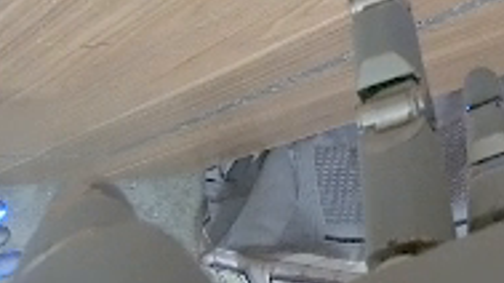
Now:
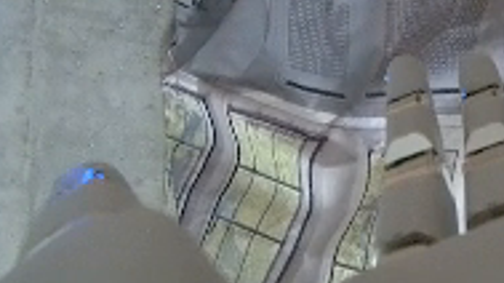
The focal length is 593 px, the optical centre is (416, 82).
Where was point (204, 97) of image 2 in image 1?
[244, 270]
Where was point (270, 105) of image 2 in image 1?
[312, 265]
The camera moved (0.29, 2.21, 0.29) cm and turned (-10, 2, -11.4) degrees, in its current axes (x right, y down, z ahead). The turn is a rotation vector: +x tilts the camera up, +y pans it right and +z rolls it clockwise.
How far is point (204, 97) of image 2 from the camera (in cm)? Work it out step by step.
In image 1: (244, 270)
Lens distortion: small, but non-square pixels can throw off triangulation
Depth ≈ 93.4 cm
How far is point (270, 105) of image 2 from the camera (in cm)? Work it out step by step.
In image 1: (312, 265)
Lens distortion: small, but non-square pixels can throw off triangulation
Depth ≈ 86.9 cm
